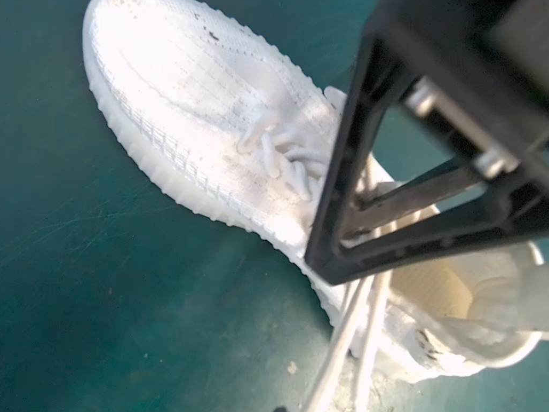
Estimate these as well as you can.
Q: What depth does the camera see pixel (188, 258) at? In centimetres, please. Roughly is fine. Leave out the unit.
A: 19
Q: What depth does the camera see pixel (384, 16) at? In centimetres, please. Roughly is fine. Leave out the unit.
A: 7
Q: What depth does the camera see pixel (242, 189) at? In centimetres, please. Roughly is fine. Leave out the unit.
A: 16
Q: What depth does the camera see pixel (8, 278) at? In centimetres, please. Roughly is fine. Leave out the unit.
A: 17
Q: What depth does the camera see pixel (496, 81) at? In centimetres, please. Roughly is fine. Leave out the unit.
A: 6
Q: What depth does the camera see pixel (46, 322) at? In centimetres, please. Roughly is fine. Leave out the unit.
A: 17
